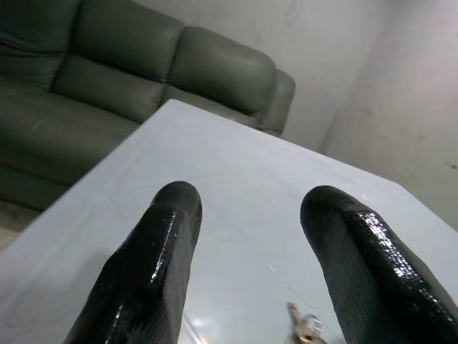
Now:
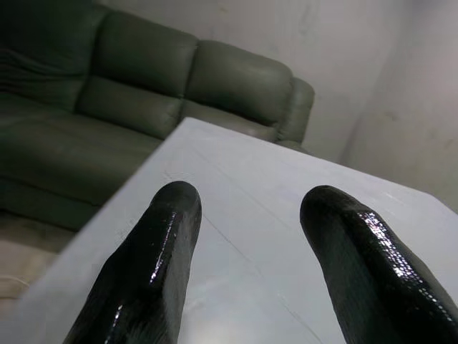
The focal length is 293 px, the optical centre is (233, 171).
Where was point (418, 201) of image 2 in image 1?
[389, 189]
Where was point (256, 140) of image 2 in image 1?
[237, 124]
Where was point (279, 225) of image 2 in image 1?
[255, 198]
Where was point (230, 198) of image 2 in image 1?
[208, 171]
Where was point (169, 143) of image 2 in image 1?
[149, 119]
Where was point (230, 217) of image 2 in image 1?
[208, 187]
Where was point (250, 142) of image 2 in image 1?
[231, 125]
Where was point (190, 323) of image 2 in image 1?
hidden
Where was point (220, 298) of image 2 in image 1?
hidden
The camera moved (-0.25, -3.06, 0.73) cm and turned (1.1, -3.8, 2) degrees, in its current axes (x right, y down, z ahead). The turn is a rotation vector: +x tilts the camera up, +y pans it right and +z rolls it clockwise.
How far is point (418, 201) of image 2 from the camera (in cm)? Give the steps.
In image 1: (389, 189)
Lens distortion: small
With the camera's turn undone = (389, 189) rotated by (-1.1, 3.8, -2) degrees = (416, 189)
Parallax in y = 189 - 201 = -12 px
Pixels from centre = 189 - 171 = 18 px
Depth = (focal length · move down - pixels from centre · move ahead) / parallax = (293 · (-3.06) - 18 · 0.73) / (-12) = (-896.58 - 13.14) / (-12) = -909.72 / (-12) = 75.8 cm
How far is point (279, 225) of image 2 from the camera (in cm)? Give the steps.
In image 1: (255, 198)
Lens distortion: small
With the camera's turn undone = (255, 198) rotated by (-1.1, 3.8, -2) degrees = (276, 203)
Parallax in y = 203 - 225 = -22 px
Pixels from centre = 203 - 171 = 32 px
Depth = (focal length · move down - pixels from centre · move ahead) / parallax = (293 · (-3.06) - 32 · 0.73) / (-22) = (-896.58 - 23.36) / (-22) = -919.94 / (-22) = 41.8 cm
